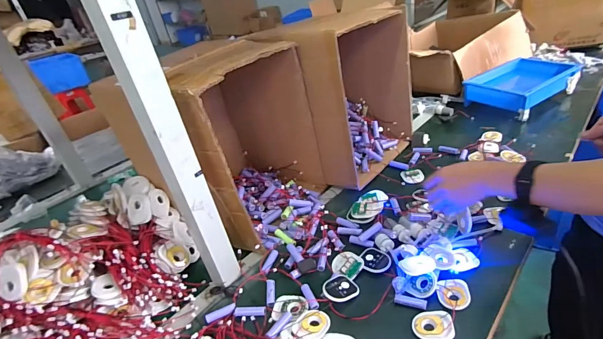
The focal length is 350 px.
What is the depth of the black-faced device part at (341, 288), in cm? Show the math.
Edge pixels: (322, 288), (359, 289)
True size ≈ 6.1 cm
Size in pixels = √((359 − 322)² + (289 − 288)²) = 37 px
Depth = focal length × true size ÷ size in pixels = 350 × 6.1 ÷ 37 = 57.7 cm
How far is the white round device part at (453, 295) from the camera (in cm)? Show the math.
Edge pixels: (436, 295), (470, 295)
True size ≈ 5.3 cm
Size in pixels = 470 − 436 = 34 px
Depth = focal length × true size ÷ size in pixels = 350 × 5.3 ÷ 34 = 54.6 cm
